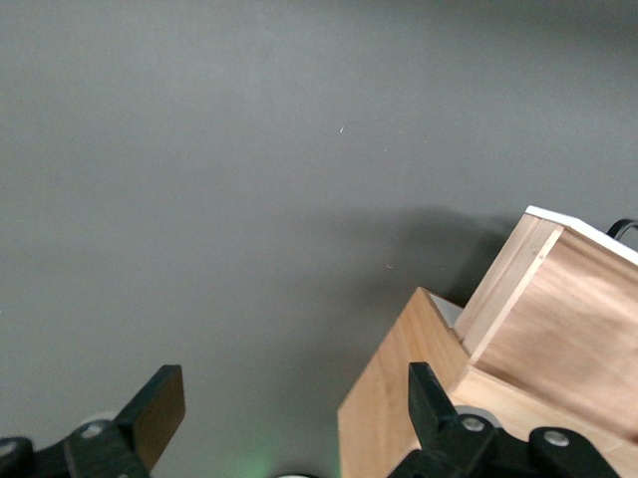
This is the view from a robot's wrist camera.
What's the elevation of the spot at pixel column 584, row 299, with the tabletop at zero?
4.8 inches

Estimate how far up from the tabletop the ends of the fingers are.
15.7 inches

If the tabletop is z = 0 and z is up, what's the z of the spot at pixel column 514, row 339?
4.7 inches

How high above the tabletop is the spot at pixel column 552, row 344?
4.8 inches

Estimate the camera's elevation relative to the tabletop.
21.1 inches

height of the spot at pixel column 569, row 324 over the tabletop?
4.8 inches

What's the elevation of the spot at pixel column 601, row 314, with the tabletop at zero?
4.8 inches

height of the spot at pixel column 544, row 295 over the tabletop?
4.7 inches

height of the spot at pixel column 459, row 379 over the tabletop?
8.3 inches

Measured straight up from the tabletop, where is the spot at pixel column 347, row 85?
0.0 inches

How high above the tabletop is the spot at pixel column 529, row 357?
4.8 inches

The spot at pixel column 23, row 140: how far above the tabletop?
0.0 inches

